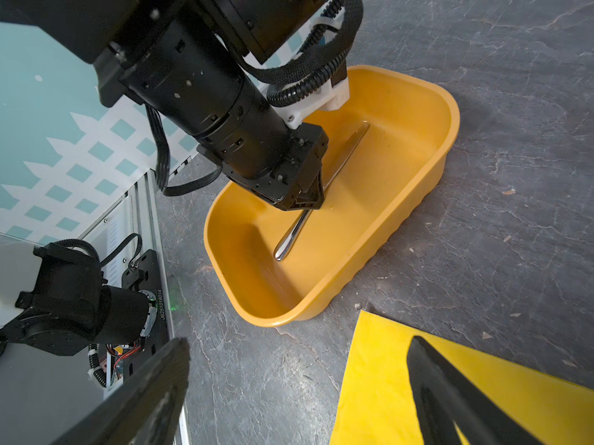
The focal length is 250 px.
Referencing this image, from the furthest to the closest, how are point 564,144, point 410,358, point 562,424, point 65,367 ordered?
point 65,367 > point 564,144 > point 562,424 > point 410,358

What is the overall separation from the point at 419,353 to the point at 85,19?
0.173m

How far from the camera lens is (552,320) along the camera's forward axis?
6.72 inches

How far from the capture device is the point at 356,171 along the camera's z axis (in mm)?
284

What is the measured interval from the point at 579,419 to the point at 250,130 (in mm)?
258

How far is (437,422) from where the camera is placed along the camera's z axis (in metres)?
0.081

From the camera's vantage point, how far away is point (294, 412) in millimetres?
224

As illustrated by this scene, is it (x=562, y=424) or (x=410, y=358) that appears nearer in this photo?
(x=410, y=358)

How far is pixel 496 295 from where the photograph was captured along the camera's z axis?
0.619ft

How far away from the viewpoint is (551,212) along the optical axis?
19.2 centimetres

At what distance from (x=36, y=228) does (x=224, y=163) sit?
58.1 cm

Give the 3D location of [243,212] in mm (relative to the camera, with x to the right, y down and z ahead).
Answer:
(-66, -12, 309)

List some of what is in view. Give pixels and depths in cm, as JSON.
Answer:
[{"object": "knife", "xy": [344, 154], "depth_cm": 30.1}, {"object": "orange tray", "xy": [428, 165], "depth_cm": 18.2}, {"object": "paper napkin", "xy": [378, 385], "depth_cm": 20.0}]

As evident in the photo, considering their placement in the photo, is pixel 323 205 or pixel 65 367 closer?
pixel 323 205

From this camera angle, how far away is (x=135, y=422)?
70 millimetres

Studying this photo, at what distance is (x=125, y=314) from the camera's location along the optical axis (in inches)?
12.12

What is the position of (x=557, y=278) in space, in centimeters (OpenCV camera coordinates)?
(18.3, 3.7, 17.7)

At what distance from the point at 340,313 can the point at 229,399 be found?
0.140m
